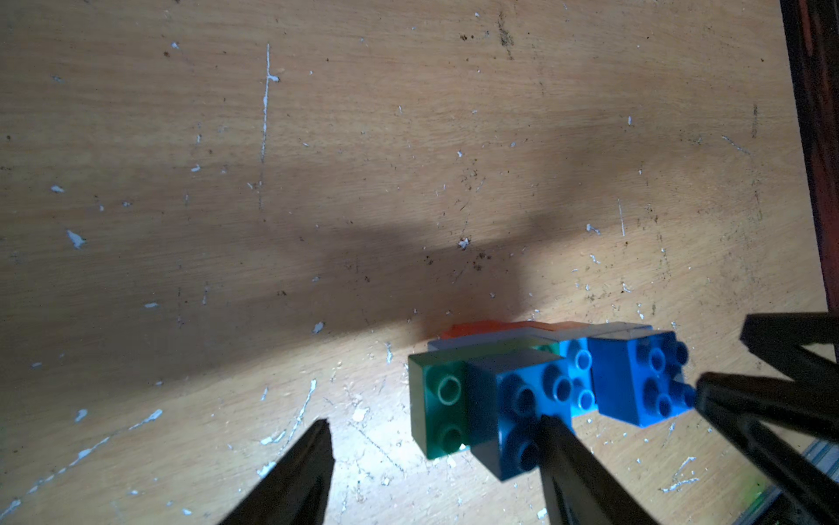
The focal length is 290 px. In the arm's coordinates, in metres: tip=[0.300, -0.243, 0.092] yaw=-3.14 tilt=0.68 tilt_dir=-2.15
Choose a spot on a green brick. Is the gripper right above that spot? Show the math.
Green brick: at (438, 405)
Where the gripper would land: (427, 431)
Gap right in the image ≈ 0.003 m
Gap up in the image ≈ 0.008 m
Image right, in the arm's axes = (cos(yaw), sin(yaw)) = (cos(-3.14), sin(-3.14)) = (-1.000, -0.002)
Image up, in the arm's axes = (-sin(yaw), cos(yaw)) = (0.002, -1.000)
Move = gap right * image right + gap up * image up = 0.003 * (-1.000, -0.002) + 0.008 * (0.002, -1.000) = (-0.003, -0.008) m
Goal = tip + move = (0.300, -0.243) + (-0.003, -0.008) = (0.297, -0.251) m
Distance to move = sqrt((-0.003)^2 + (-0.008)^2) = 0.009 m
Lined up (within 0.02 m)? 0.009 < 0.02, so yes
